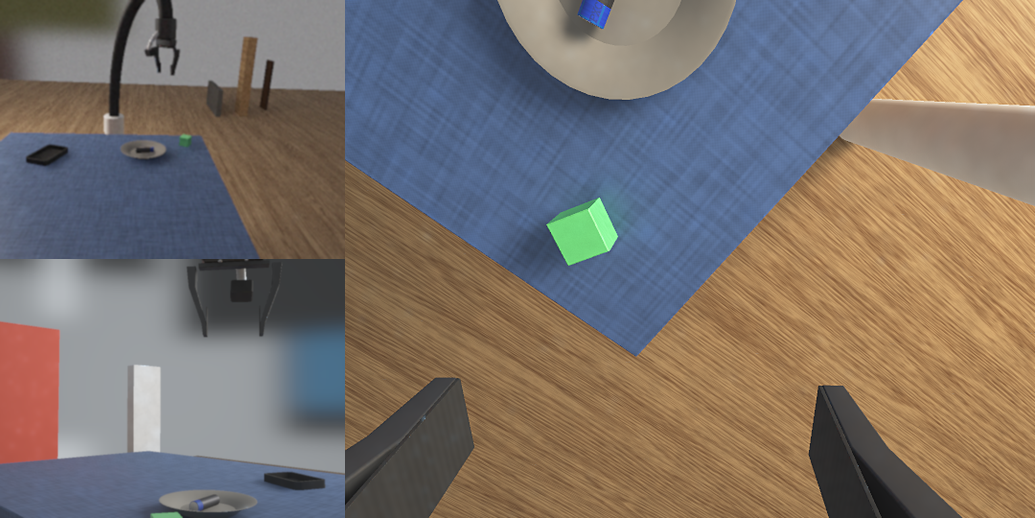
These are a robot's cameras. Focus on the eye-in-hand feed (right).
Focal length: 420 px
(1) Say whether the cube at pixel (583, 231) sits closer to the lens than the spot at pixel (766, 396) does.
Options: Yes | No
Solution: Yes
(2) How far does the camera sit from the spot at pixel (700, 259)?
Options: 71.7 centimeters | 17.6 centimeters | 144.7 centimeters | 35.5 centimeters
Solution: 35.5 centimeters
(3) Which one is more distant from the lens: the spot at pixel (891, 371) or the spot at pixel (660, 489)?
Options: the spot at pixel (891, 371) | the spot at pixel (660, 489)
Solution: the spot at pixel (660, 489)
(4) Which of the two, the spot at pixel (533, 125) or the spot at pixel (824, 212), is further from the camera?
Options: the spot at pixel (533, 125) | the spot at pixel (824, 212)
Solution: the spot at pixel (824, 212)
(5) Estimate the distance from the camera to the spot at pixel (962, 281).
Options: 103.8 centimeters | 150.0 centimeters | 216.7 centimeters
Solution: 103.8 centimeters
